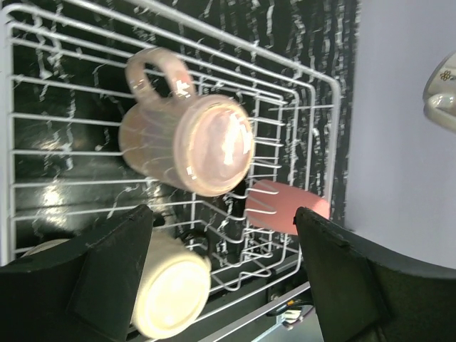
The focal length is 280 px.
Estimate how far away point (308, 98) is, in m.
0.566
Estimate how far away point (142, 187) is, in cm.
33.6
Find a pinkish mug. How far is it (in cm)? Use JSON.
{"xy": [187, 135], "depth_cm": 20.6}
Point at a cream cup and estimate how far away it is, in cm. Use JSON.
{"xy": [167, 284], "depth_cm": 24.6}
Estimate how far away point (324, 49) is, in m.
0.589
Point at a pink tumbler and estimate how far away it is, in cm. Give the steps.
Location: (286, 206)
Endpoints: (282, 232), (292, 185)
Size in pixels = √((292 − 282)² + (232 − 185)²) = 48 px
Physical size ≈ 6.9 cm
Distance from the camera = focal length × physical size ÷ size in pixels = 280 × 6.9 ÷ 48 = 40.2 cm
